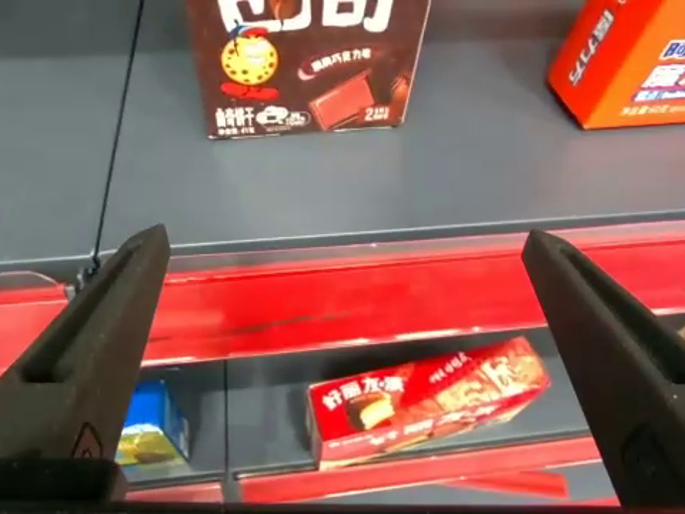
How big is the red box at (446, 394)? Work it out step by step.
Actual size ≈ 24.7 cm
Endpoints: (311, 429), (546, 370)
Apparent size = √((546 - 311)² + (429 - 370)²) = 242 px
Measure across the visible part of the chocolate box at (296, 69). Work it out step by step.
Actual size ≈ 8.8 cm
Endpoints: (197, 69), (414, 69)
Apparent size = 414 - 197 = 217 px
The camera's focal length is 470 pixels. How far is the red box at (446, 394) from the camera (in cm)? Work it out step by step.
Depth = focal length × actual size / apparent size = 470 × 24.7 / 242 = 48.0 cm
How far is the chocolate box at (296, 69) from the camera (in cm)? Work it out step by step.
Depth = focal length × actual size / apparent size = 470 × 8.8 / 217 = 19.1 cm
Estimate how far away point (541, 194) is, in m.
0.200
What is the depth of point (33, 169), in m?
0.203
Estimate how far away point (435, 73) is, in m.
0.246
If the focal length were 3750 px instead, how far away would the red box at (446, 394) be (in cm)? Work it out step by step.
Depth = focal length × actual size / apparent size = 3750 × 24.7 / 242 = 382.7 cm
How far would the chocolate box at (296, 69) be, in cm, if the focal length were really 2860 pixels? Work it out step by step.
Depth = focal length × actual size / apparent size = 2860 × 8.8 / 217 = 116.0 cm
